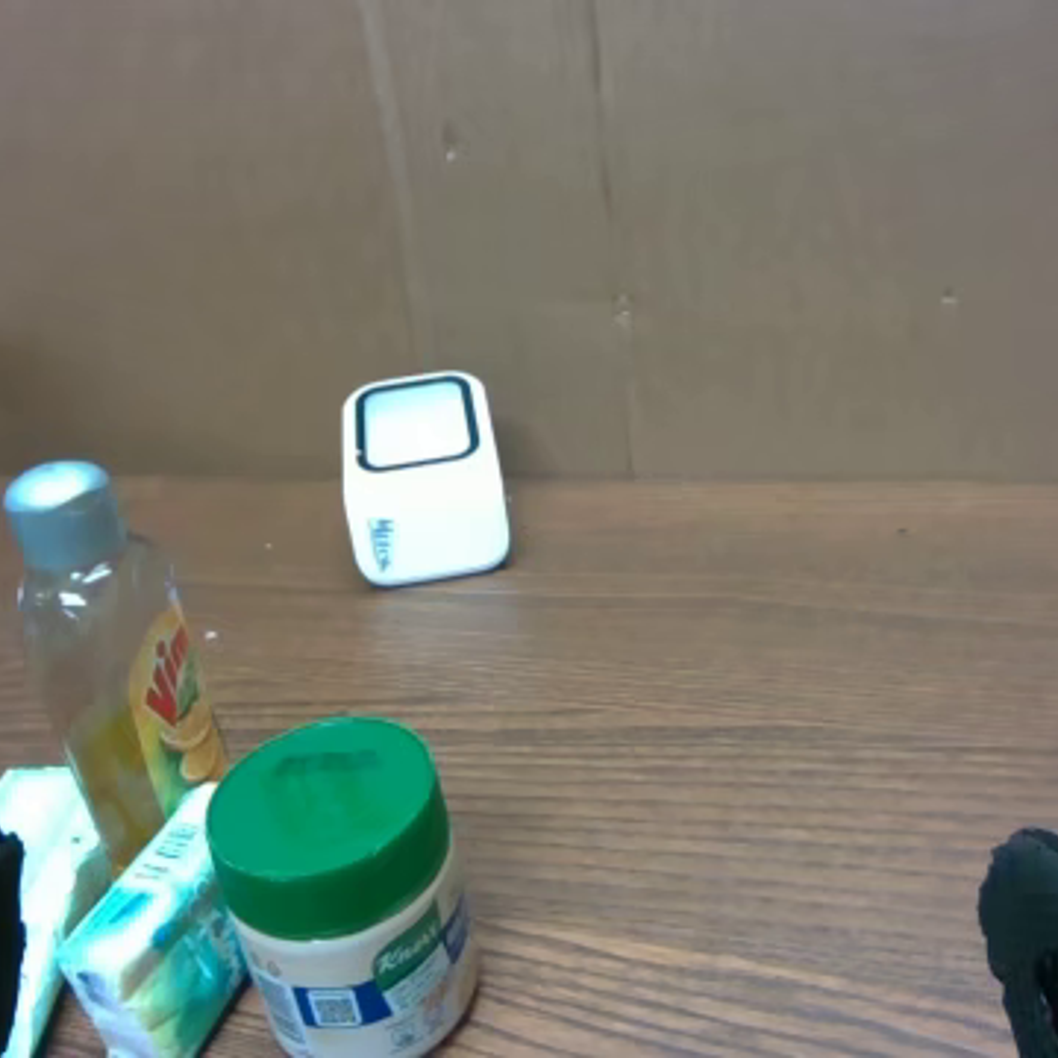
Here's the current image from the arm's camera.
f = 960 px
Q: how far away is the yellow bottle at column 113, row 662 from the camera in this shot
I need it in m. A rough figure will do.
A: 0.31
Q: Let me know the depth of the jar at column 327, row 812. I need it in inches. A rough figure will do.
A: 10
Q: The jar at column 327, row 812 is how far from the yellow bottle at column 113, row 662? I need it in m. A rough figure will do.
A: 0.10
